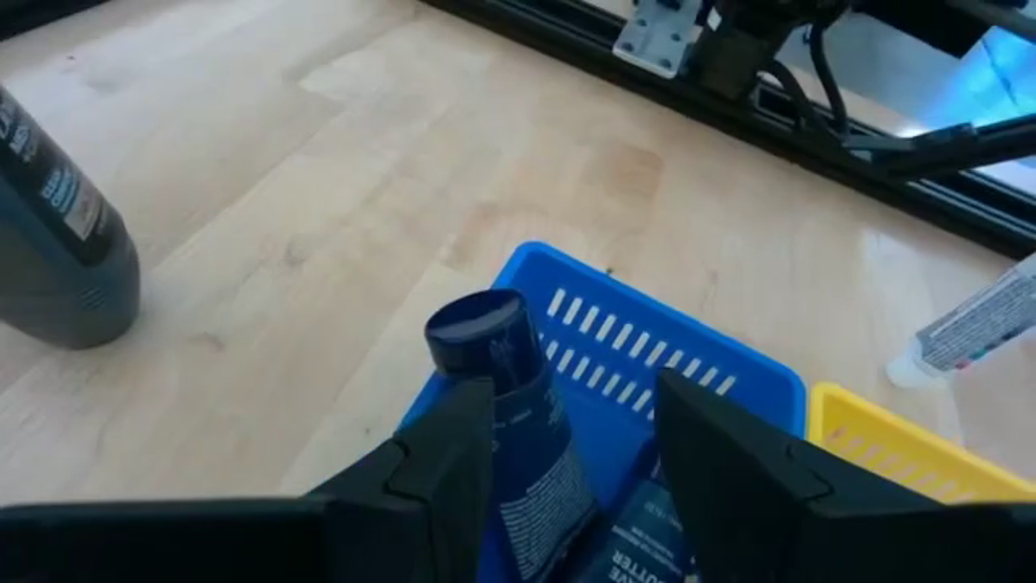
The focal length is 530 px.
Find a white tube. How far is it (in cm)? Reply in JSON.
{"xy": [994, 316], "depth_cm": 22.8}
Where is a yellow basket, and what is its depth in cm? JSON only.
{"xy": [871, 438], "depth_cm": 18.3}
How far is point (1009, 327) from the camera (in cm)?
22.7
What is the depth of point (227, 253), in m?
0.224
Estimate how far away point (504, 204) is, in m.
0.285
